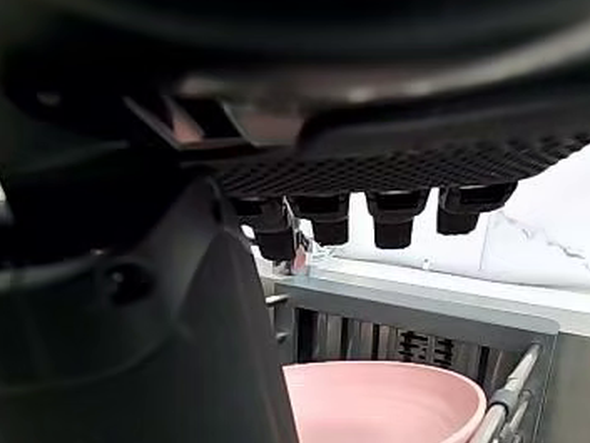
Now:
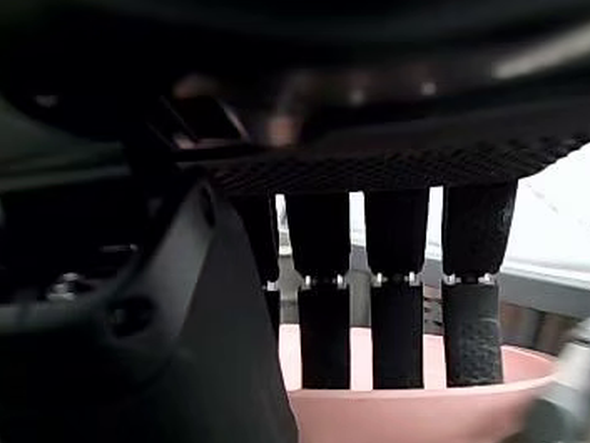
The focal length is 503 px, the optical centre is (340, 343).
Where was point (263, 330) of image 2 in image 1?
on the gripper
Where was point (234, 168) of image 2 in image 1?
on the gripper
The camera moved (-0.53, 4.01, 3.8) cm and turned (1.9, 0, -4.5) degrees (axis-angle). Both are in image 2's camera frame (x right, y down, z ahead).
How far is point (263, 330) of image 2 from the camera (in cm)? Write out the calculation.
Same point in image 1: it moves with the camera, so can't triangulate
Depth ≈ 6.9 cm
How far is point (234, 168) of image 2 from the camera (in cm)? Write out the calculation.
Same point in image 1: it moves with the camera, so can't triangulate
Depth ≈ 6.8 cm
